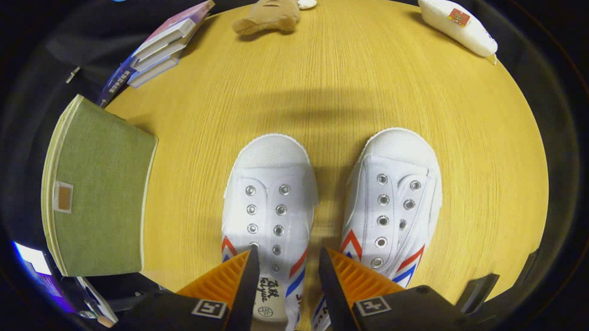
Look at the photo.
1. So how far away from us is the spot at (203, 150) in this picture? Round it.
25 cm
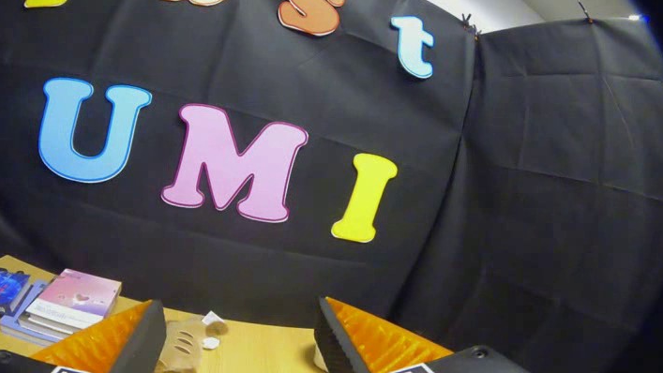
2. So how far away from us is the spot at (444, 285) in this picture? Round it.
108 cm
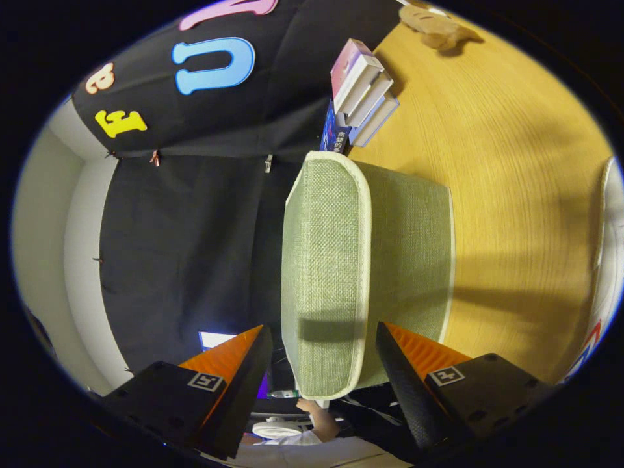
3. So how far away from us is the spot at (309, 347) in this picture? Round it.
14 cm
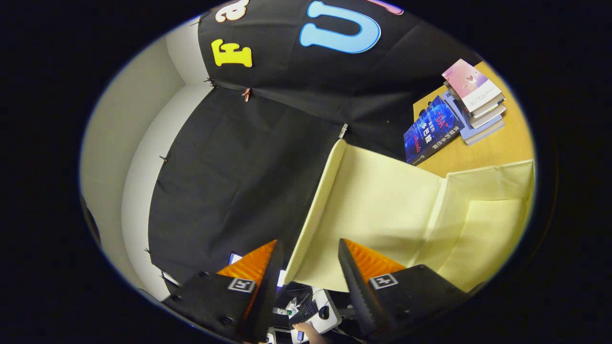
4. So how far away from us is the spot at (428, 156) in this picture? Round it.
40 cm
